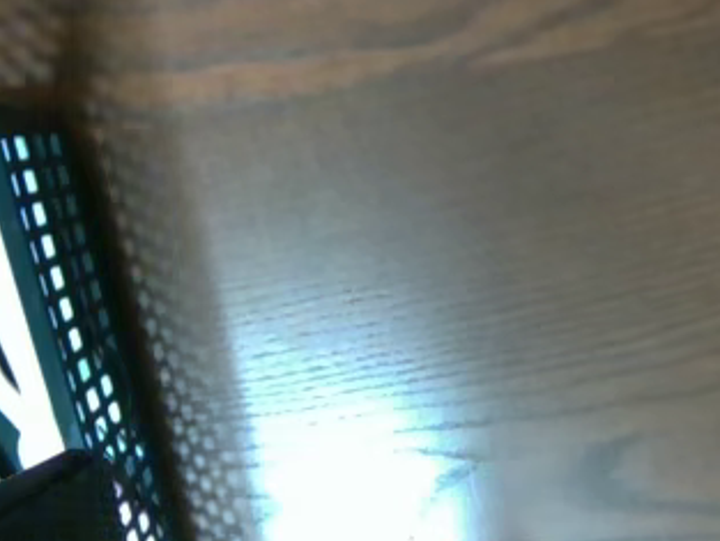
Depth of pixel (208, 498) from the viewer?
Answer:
The camera is separated from pixel (208, 498) by 0.371 metres.
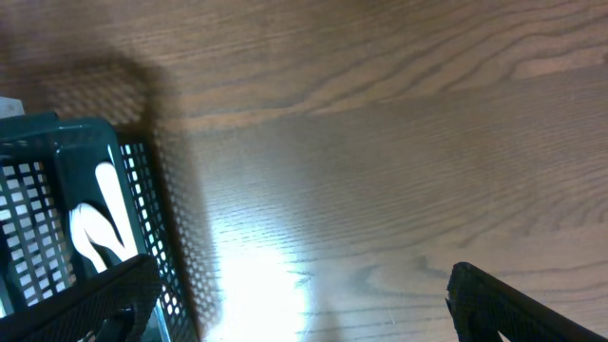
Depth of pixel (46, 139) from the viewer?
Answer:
The camera is separated from pixel (46, 139) by 0.270 metres.
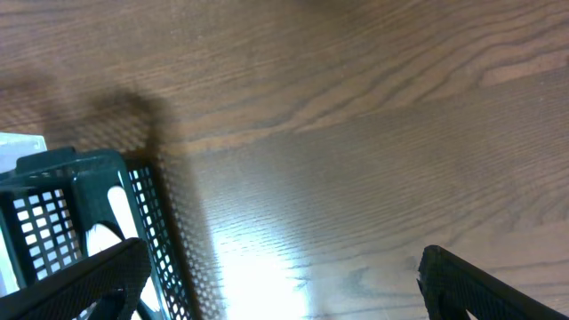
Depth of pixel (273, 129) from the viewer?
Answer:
The camera is separated from pixel (273, 129) by 0.340 metres.
